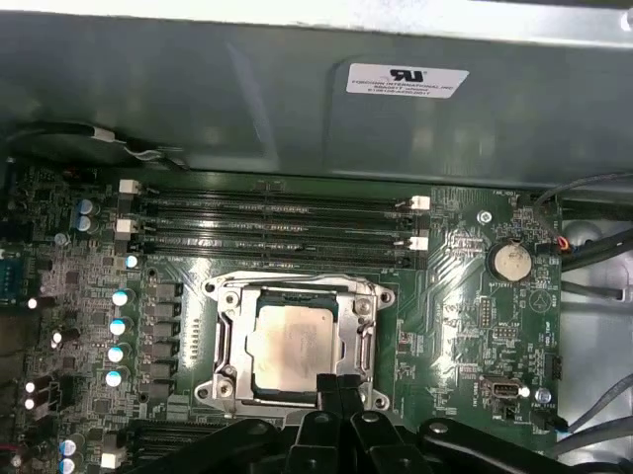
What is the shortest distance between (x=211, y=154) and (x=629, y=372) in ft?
0.87

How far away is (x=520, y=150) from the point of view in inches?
6.14

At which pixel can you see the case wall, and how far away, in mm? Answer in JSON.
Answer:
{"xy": [298, 99], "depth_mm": 121}

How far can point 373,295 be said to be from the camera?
206mm

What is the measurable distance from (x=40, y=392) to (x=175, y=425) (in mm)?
70

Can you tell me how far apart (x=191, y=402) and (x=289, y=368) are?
56mm

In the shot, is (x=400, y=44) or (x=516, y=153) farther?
(x=516, y=153)

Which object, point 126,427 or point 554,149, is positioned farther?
point 126,427

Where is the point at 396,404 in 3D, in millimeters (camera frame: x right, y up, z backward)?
(44, -87, -208)

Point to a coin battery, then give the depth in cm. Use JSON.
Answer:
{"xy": [511, 261], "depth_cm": 20.7}

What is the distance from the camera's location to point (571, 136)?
0.14 metres

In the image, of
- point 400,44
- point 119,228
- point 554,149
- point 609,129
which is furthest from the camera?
point 119,228

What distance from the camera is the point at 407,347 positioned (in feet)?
0.69

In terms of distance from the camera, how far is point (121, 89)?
0.12 meters

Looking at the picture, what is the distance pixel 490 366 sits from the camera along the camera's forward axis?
0.688ft

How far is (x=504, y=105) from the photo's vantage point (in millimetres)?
114

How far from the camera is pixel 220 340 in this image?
0.667 ft

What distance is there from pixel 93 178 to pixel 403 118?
0.17m

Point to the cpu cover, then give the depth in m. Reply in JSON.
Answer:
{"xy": [229, 341], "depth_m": 0.203}

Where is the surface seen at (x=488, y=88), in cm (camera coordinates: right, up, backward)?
(4.7, 4.1, -10.5)
